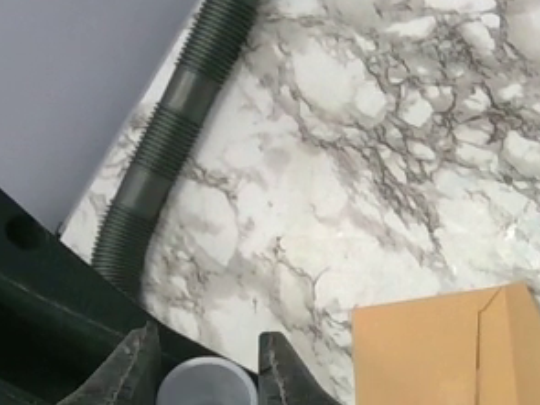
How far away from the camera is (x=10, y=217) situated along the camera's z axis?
15.7cm

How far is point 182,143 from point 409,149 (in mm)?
220

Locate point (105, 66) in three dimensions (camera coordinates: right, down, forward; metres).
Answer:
(-0.173, -0.141, 0.754)

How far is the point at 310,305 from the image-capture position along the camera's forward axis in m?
0.547

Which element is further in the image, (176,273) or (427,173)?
(176,273)

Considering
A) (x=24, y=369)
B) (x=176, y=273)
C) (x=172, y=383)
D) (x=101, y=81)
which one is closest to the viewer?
(x=172, y=383)

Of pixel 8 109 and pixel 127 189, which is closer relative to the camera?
pixel 127 189

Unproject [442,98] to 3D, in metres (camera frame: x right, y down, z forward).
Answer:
(0.125, -0.076, 0.536)

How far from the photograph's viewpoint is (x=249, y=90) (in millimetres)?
654

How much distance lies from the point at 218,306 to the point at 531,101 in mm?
288

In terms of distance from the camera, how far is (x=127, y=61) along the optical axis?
2.517ft

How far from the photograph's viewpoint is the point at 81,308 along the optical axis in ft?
0.505

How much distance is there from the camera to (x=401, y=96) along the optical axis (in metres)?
0.557

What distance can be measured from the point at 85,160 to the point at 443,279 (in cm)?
45.0

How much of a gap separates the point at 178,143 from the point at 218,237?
0.098m

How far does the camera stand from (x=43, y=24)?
69.4cm

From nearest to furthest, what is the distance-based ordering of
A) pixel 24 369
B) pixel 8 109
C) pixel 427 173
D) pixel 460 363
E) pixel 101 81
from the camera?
pixel 24 369
pixel 460 363
pixel 427 173
pixel 8 109
pixel 101 81

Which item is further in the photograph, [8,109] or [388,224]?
[8,109]

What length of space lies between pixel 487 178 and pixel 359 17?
7.46 inches

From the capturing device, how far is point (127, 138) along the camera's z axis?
741 millimetres

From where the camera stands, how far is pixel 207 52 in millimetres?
650

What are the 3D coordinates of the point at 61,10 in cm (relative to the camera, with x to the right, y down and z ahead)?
(-20.2, -18.6, 69.9)

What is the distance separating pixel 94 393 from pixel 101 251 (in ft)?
1.816
